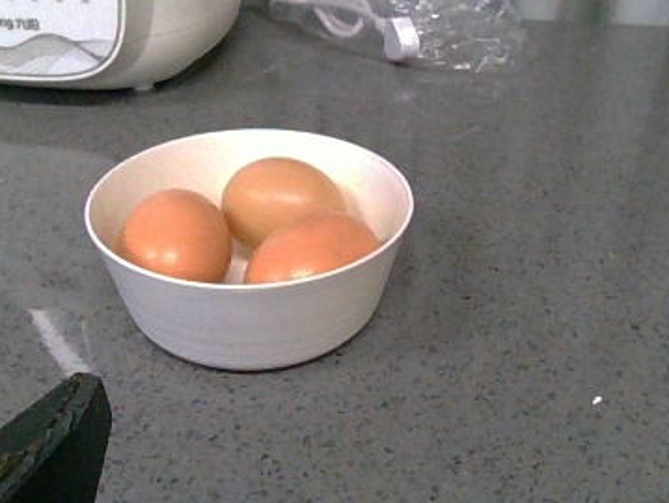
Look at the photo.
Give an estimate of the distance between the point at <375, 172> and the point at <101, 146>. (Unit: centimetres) 19.2 centimetres
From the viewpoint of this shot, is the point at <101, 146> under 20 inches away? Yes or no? yes
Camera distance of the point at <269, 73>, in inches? 20.8 inches
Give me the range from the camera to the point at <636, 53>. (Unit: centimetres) 58.8 centimetres
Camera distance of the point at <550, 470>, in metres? 0.226 metres
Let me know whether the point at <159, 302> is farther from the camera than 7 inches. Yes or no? yes
